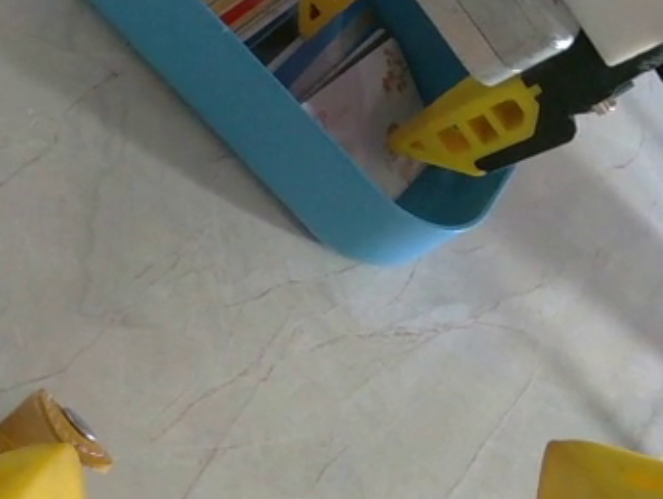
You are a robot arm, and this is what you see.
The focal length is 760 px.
depth of the spot at pixel (455, 399): 29.1 cm.
depth of the spot at pixel (172, 126): 26.5 cm.
depth of the spot at pixel (418, 389): 28.2 cm.
depth of the spot at pixel (563, 339): 34.2 cm.
depth of the spot at pixel (335, 271): 28.1 cm.
depth of the spot at pixel (327, 140): 24.1 cm.
depth to the spot at pixel (205, 128): 27.3 cm.
